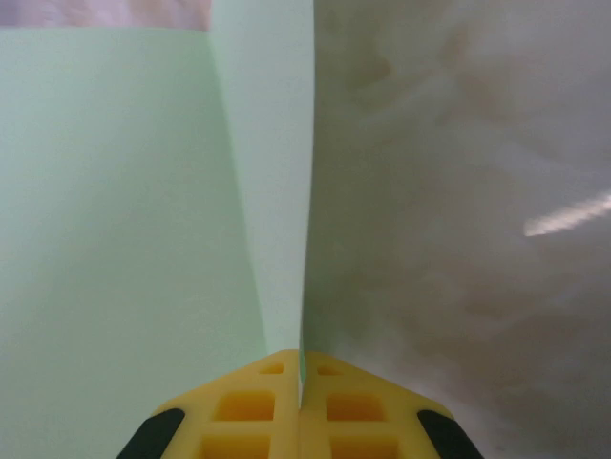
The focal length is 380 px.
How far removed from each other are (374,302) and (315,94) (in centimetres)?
6.0

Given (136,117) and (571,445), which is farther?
(136,117)

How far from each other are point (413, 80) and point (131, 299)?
4.89 inches

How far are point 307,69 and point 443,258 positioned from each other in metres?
0.063

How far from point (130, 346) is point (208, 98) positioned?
0.323ft

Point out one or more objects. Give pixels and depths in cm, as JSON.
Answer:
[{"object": "paper", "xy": [125, 240], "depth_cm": 14.7}]

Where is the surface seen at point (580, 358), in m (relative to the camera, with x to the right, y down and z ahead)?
(0.053, 0.024, 0.070)

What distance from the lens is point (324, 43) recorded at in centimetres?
9.8

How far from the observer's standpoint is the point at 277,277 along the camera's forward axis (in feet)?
0.437

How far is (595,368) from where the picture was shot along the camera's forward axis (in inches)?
2.70

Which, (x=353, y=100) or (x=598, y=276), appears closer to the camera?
(x=598, y=276)

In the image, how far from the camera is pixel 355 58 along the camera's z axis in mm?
92

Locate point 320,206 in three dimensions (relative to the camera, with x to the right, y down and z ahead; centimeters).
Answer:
(0.6, -0.8, 11.2)

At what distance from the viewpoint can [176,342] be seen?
13.8 centimetres

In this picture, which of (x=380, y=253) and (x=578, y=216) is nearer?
(x=578, y=216)

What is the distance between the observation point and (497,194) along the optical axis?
0.245 ft

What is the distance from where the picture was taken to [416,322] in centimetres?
9.6

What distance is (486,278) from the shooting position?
3.15 inches
